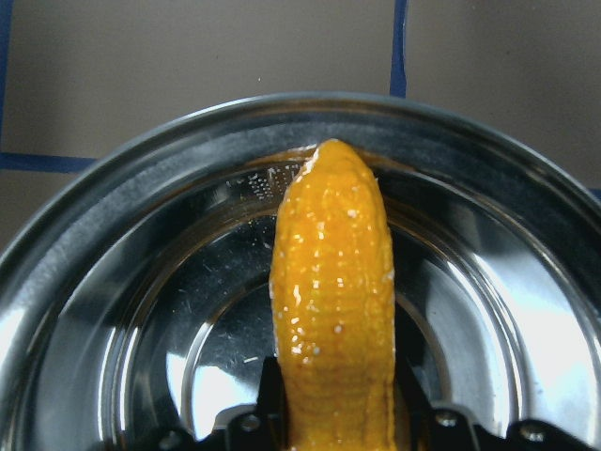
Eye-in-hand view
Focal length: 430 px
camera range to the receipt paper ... receipt paper not visible
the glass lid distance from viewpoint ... glass lid not visible
